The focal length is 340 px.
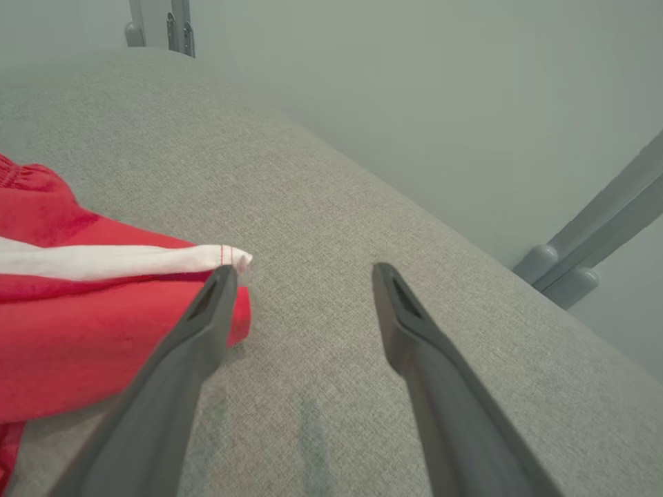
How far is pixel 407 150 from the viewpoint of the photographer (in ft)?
2.017

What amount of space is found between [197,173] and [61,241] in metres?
0.137

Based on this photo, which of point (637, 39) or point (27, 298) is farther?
point (637, 39)

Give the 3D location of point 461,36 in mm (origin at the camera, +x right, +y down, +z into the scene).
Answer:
(178, -289, 485)

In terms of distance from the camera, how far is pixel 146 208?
244mm

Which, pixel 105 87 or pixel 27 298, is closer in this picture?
pixel 27 298

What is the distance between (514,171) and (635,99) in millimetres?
151

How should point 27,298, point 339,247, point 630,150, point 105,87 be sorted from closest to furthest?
1. point 27,298
2. point 339,247
3. point 105,87
4. point 630,150

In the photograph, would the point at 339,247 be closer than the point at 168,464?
No

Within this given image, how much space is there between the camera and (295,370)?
0.629 ft

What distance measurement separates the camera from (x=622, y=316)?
53.1cm

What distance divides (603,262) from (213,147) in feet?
1.778

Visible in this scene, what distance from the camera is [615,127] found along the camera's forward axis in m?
0.431

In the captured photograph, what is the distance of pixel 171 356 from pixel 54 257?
120mm

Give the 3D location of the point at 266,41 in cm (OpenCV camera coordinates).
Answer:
(-13.4, -43.1, 70.1)

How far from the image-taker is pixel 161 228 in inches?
9.21

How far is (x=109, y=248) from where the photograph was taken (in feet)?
0.514

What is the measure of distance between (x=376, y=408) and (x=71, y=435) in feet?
0.499

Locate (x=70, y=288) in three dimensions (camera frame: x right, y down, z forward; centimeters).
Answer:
(-11.7, 1.8, 14.2)

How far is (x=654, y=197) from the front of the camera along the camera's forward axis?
1.449 ft

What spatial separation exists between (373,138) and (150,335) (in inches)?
22.98

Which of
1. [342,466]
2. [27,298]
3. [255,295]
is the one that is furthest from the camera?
[255,295]

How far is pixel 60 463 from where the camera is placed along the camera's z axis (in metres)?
0.140
